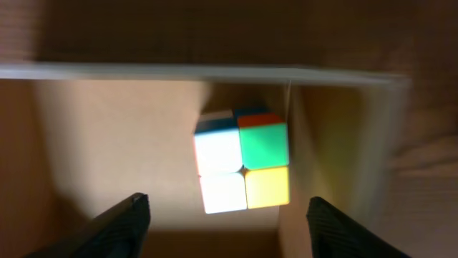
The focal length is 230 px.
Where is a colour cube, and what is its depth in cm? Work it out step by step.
Location: (240, 136)
Edges: (197, 164), (288, 154)
Size in the image = √((288 − 197)² + (164 − 154)²) = 92 px
Real size ≈ 5.1 cm
Depth = focal length × real size ÷ size in the image = 230 × 5.1 ÷ 92 = 12.8 cm
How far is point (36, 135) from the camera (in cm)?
16.6
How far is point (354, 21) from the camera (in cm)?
16.1
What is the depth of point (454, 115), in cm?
18.1
